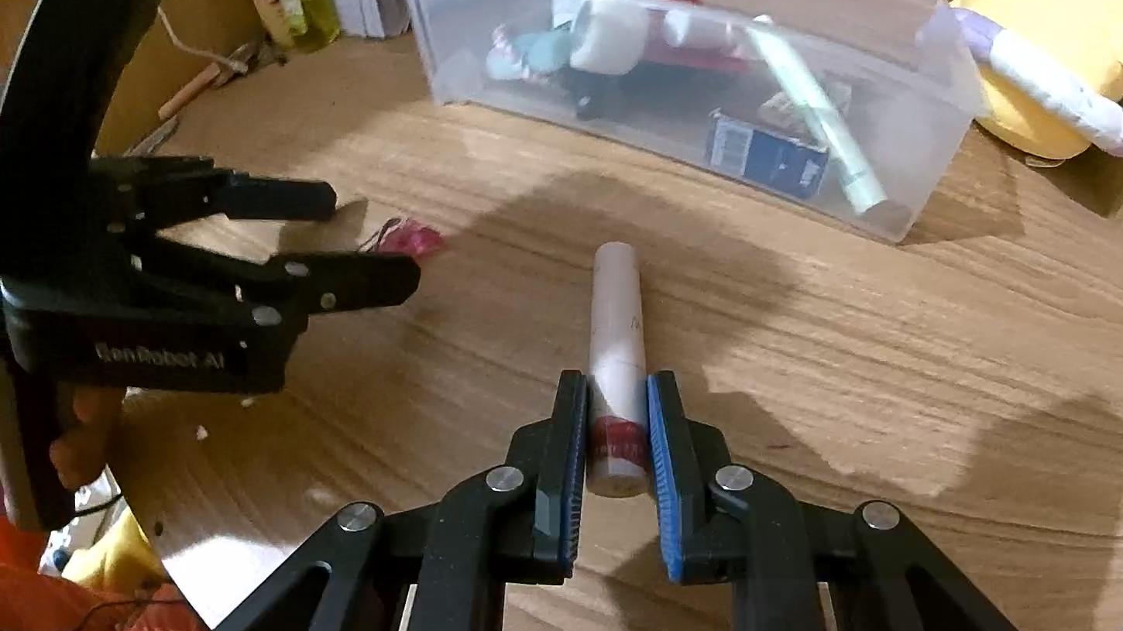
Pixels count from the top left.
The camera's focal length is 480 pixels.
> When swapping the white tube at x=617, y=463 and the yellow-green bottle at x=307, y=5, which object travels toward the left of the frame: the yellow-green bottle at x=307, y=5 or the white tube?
the white tube
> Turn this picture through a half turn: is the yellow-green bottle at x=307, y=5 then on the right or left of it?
right
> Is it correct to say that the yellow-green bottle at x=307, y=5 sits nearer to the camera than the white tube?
no
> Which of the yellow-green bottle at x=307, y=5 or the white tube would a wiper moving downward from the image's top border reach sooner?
the yellow-green bottle
